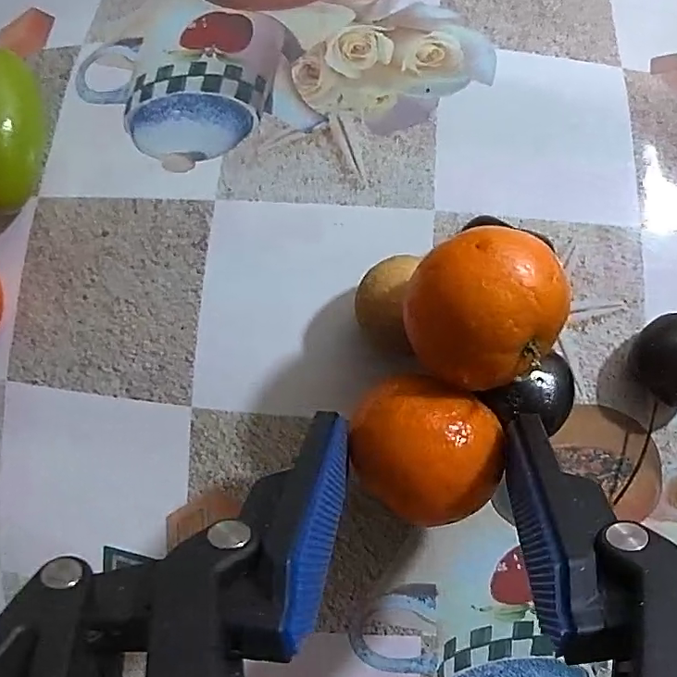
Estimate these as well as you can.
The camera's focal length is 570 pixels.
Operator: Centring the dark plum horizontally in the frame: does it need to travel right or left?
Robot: left
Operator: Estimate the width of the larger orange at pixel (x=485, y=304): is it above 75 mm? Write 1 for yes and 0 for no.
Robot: 0
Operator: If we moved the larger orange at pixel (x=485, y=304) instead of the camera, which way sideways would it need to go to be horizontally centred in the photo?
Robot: left
